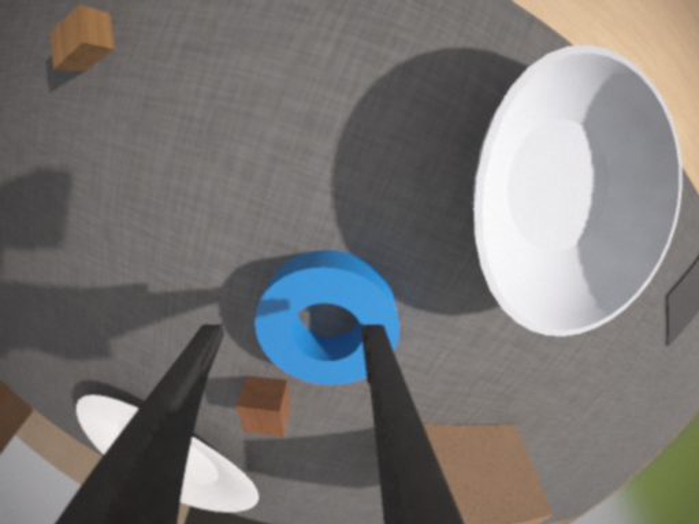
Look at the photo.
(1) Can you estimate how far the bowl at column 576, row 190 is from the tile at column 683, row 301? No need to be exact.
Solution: approx. 0.18 m
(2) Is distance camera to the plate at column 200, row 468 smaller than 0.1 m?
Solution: no
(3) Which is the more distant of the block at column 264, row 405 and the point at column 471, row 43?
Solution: the block at column 264, row 405
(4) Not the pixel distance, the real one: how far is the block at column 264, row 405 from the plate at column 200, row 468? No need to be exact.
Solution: approx. 0.16 m
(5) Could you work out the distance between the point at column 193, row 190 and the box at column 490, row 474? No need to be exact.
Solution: approx. 0.23 m
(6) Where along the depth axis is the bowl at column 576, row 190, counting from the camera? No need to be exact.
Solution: approx. 0.12 m
